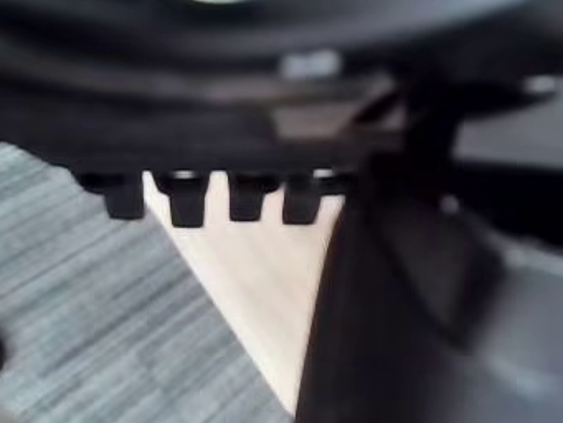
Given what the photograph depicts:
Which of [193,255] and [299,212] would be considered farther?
[193,255]

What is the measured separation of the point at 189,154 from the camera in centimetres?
6.7

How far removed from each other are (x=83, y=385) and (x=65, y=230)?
17.8 cm

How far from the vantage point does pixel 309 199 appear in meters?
0.10

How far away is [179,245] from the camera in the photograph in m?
0.60

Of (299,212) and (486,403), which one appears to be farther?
(299,212)

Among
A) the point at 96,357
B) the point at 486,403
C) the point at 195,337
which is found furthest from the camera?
the point at 195,337

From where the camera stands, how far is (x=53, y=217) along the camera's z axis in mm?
544

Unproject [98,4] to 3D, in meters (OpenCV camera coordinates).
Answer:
(-0.017, -0.019, 0.045)

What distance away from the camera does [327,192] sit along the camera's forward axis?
0.326 ft

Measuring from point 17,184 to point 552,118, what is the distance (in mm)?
585

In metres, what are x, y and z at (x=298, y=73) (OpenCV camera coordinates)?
(0.001, -0.014, 0.052)

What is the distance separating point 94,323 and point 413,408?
54.3 cm

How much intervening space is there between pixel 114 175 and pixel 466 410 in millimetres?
76

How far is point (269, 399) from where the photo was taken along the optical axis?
606 millimetres

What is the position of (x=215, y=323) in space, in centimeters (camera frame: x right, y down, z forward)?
(-8.4, 14.2, 60.3)

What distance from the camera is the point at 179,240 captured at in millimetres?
603

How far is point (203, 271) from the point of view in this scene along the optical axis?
60.2 cm

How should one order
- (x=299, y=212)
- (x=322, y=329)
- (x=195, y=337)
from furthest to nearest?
(x=195, y=337), (x=299, y=212), (x=322, y=329)

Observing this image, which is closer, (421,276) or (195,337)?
(421,276)

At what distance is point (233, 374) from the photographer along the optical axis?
1.943 ft

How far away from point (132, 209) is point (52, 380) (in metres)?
0.46
